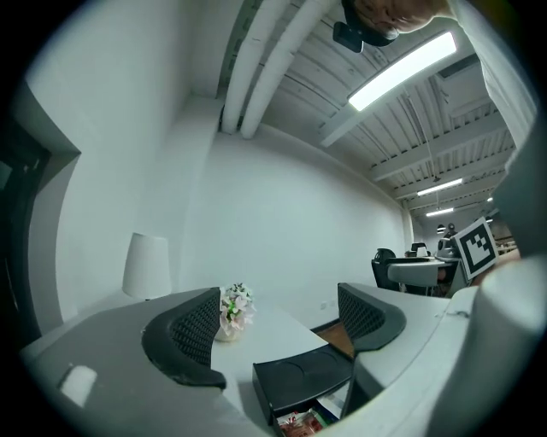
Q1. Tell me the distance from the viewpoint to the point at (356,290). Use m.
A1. Approximately 0.070 m.

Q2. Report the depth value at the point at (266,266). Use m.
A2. Looks like 1.152 m.

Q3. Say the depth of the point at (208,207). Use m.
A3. Close to 1.029 m.

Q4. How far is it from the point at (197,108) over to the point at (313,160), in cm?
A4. approx 150.1 cm

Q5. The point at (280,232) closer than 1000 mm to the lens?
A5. no

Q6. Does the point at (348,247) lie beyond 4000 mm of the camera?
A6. no

